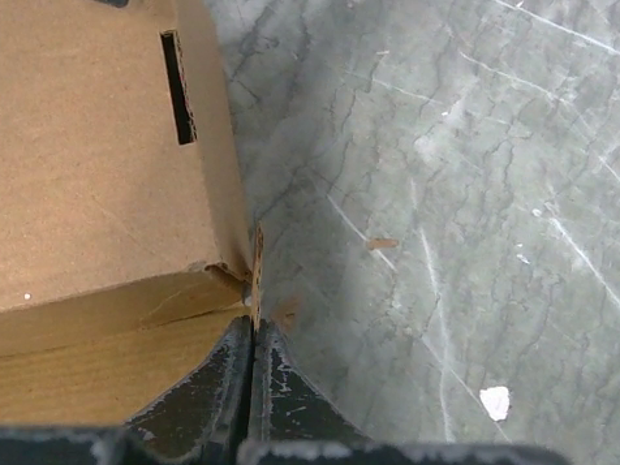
<question>what depth is the point at column 517, row 335 at
(Unit: inches) Tell me briefly.</question>
<answer>Around 6.7 inches.</answer>
<question>Along the viewing direction, how far away is the point at column 293, row 33? (Unit: inches) Tell me briefly.</question>
<answer>About 7.7 inches.</answer>
<question>Of the point at column 545, row 388 and the point at column 43, row 125, which is a longer way from the camera? Tell me briefly.</question>
<answer>The point at column 545, row 388 is deeper.</answer>
